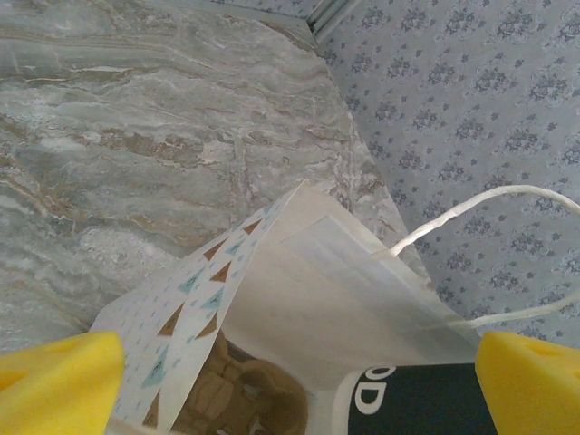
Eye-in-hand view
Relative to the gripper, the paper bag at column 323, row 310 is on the right.
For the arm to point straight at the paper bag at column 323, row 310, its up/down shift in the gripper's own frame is 102 mm down.
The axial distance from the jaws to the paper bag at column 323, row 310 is 138 mm.
